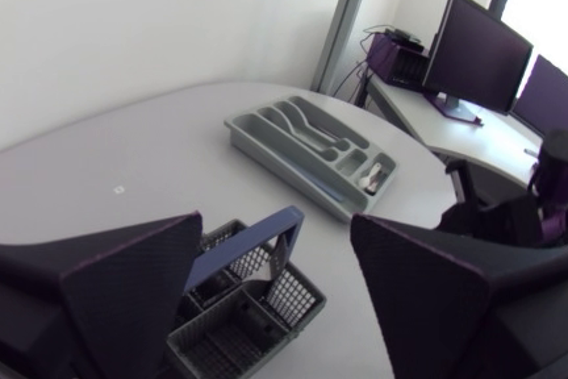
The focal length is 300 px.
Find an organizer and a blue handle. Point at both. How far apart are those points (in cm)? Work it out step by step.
Organizer: pixel (287, 134), depth ≈ 66.2 cm
Blue handle: pixel (282, 223), depth ≈ 24.8 cm
Gap across the image ≈ 10.1 cm
Depth gap = 66.2 − 24.8 = 41.4 cm
Total distance = √(gap across the image² + depth gap²) = √(10.1² + 41.4²) = 42.6 cm
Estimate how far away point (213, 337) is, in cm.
31.2
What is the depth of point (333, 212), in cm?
56.2
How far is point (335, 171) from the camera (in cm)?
61.2
